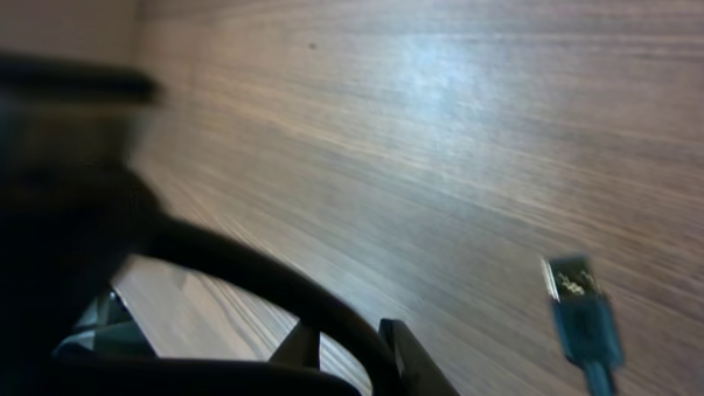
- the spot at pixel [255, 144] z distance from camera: 42.4cm
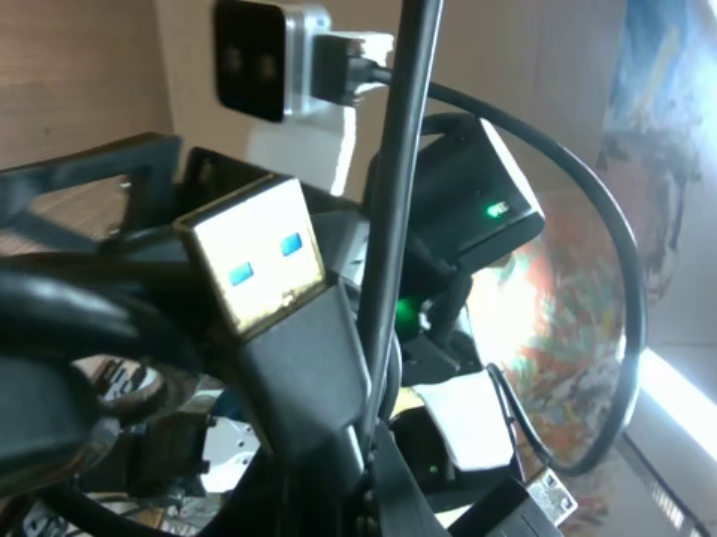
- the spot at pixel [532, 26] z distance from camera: 81.4cm
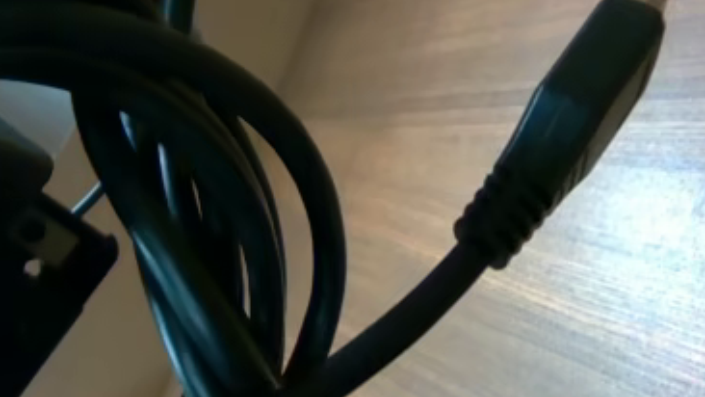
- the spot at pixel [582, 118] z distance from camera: 9.0cm
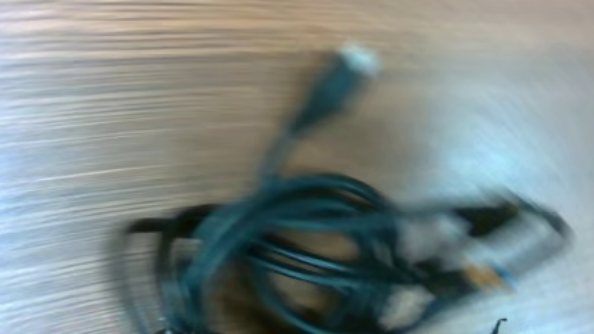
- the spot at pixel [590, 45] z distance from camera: 25.9cm
